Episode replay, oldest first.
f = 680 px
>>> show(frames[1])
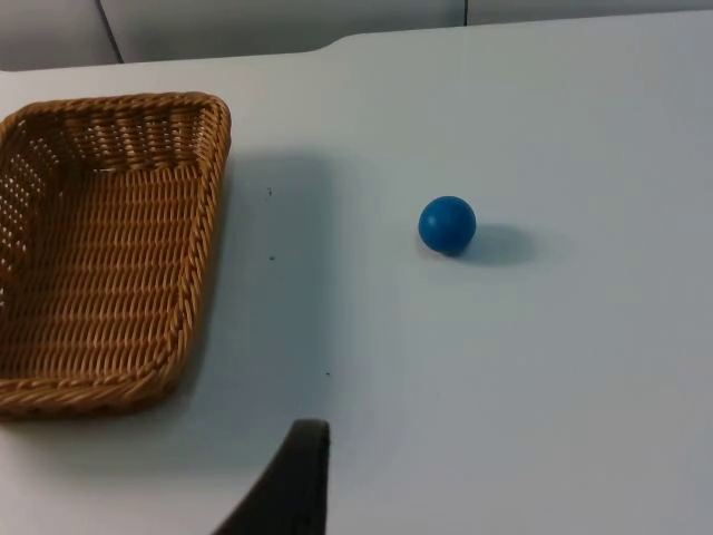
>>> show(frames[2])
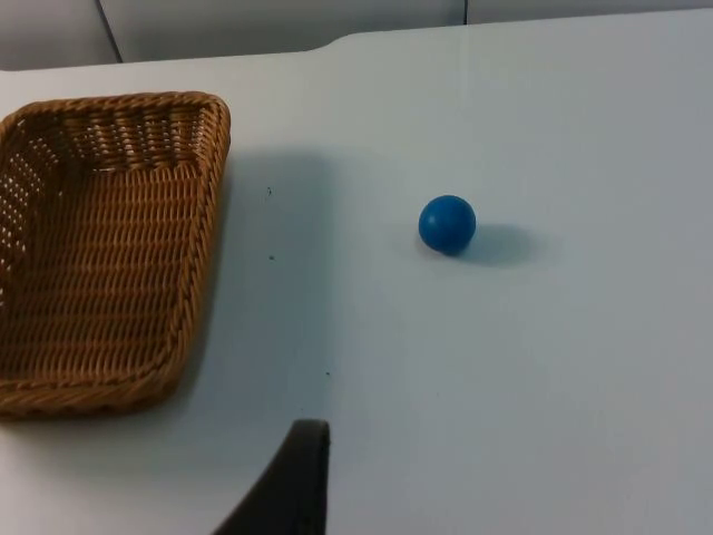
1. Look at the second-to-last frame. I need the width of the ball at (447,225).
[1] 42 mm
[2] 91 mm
1
